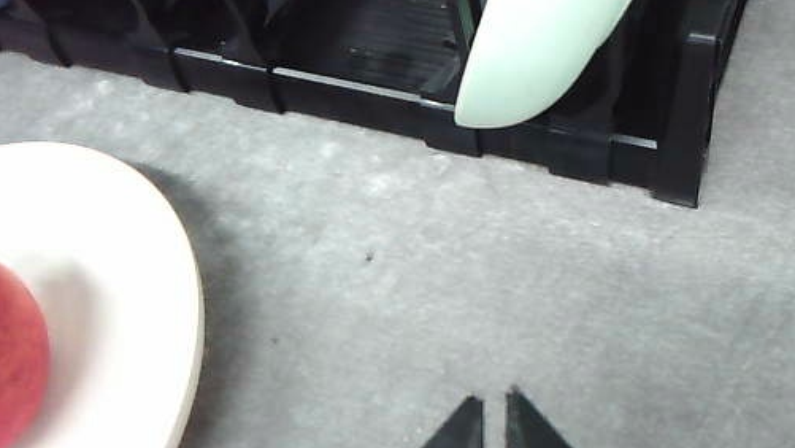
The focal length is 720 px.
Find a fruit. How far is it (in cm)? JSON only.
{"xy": [3, 353], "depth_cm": 22.1}
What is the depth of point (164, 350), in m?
0.240
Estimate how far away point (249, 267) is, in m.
0.269
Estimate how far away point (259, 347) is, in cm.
25.2
